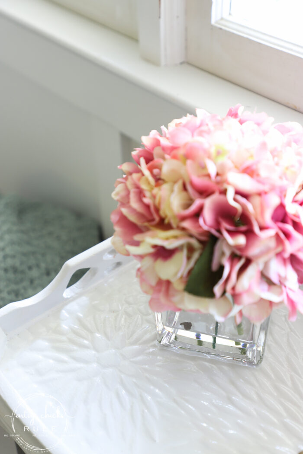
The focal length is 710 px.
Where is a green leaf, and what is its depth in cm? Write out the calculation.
Pixel: (204, 273)
Opposite edges: (199, 296), (213, 236)
Size in pixels = √((213 - 199)² + (296 - 236)²) = 62 px
True size ≈ 4.6 cm
Distance = focal length × true size / size in pixels = 710 × 4.6 / 62 = 52.7 cm
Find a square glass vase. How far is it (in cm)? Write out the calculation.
Pixel: (212, 337)
Opposite edges: (156, 326), (264, 346)
Size in pixels = √((264 - 156)² + (346 - 326)²) = 110 px
True size ≈ 10.6 cm
Distance = focal length × true size / size in pixels = 710 × 10.6 / 110 = 68.4 cm
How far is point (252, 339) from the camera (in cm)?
67.6
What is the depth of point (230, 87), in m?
0.826
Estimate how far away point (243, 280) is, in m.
0.516
